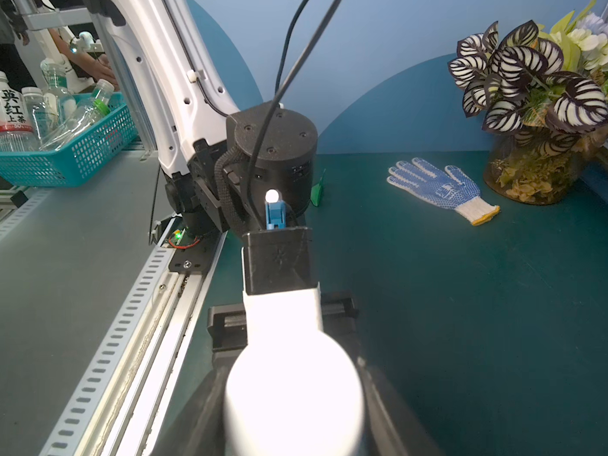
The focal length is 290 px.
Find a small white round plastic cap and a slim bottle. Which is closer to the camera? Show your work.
Small white round plastic cap: at (293, 405), depth ≈ 7.7 cm
Slim bottle: at (8, 115), depth ≈ 68.1 cm
Depths: 7.7 < 68.1
Closer to the camera: small white round plastic cap
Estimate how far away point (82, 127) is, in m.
0.762
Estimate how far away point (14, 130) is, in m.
0.701
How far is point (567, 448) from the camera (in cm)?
30.3
